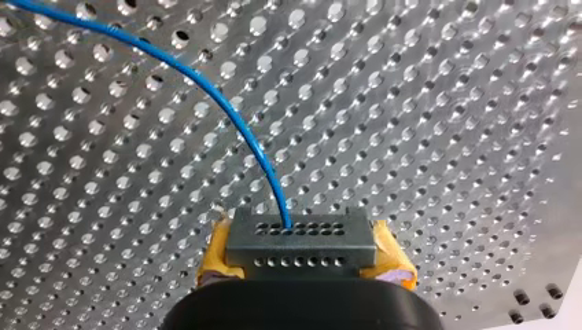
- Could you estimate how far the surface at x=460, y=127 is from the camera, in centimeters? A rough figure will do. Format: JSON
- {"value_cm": 26}
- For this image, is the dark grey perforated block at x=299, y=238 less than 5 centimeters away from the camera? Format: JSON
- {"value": false}
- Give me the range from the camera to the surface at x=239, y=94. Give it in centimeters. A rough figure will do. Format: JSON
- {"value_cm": 23}
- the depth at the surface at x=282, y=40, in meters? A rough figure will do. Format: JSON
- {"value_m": 0.22}
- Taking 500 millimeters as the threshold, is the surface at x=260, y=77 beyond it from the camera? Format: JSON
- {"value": false}
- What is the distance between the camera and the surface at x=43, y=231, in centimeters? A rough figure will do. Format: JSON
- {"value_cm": 28}
